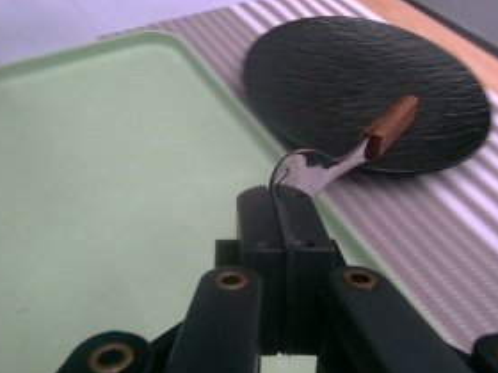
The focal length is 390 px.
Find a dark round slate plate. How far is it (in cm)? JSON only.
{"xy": [331, 66], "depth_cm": 35.2}
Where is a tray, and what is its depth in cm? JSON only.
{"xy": [59, 166], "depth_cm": 27.4}
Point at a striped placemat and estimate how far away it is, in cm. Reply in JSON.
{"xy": [486, 233], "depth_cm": 26.4}
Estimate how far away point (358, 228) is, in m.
0.259
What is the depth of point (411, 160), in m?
0.281
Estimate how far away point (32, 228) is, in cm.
24.3
